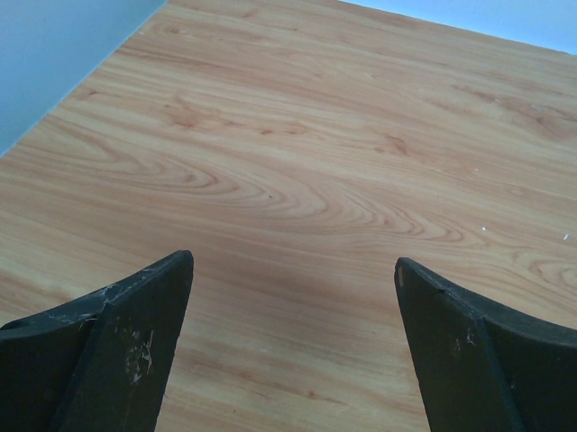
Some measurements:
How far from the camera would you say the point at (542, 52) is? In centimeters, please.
Looks like 41.9 centimeters.

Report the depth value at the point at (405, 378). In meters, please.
Depth: 0.196 meters.

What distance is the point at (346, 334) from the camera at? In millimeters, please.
208 millimeters from the camera.

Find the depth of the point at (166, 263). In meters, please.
I'd estimate 0.128 meters.

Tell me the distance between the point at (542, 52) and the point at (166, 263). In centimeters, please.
Looks like 50.1 centimeters.

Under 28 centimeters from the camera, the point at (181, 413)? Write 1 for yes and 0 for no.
1

